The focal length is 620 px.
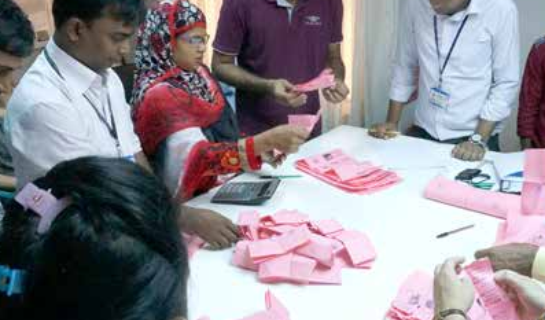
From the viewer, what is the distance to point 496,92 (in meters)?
3.10

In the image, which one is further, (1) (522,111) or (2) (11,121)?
(1) (522,111)

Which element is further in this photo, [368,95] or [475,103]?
[368,95]

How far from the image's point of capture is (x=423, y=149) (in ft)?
9.07

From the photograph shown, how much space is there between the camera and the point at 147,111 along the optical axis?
2291mm

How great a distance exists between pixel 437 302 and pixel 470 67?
1.97 meters

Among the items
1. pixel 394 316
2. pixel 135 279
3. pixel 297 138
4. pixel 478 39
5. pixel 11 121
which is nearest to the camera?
pixel 135 279

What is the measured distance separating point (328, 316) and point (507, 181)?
1114 millimetres

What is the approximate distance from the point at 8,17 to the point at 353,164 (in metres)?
1.36

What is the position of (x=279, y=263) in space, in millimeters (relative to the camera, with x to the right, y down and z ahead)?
(20, 284, 1712)

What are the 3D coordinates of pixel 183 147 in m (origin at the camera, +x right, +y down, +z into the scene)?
(-0.32, -0.04, 2.26)

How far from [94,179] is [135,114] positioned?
1.56 meters

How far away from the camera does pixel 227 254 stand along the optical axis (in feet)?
6.05

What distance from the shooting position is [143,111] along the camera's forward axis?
230 centimetres

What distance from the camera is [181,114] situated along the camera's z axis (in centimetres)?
229

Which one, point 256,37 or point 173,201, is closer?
point 173,201

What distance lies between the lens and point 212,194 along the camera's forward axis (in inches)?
89.6

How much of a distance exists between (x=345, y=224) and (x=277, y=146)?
17.9 inches

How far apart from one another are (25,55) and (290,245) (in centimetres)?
87

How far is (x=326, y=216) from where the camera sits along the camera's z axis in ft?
6.84

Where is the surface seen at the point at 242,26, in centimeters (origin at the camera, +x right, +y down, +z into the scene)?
(-15, -66, 312)

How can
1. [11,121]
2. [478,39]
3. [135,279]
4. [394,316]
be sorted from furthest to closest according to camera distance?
[478,39]
[11,121]
[394,316]
[135,279]

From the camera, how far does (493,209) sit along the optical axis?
2.10 m
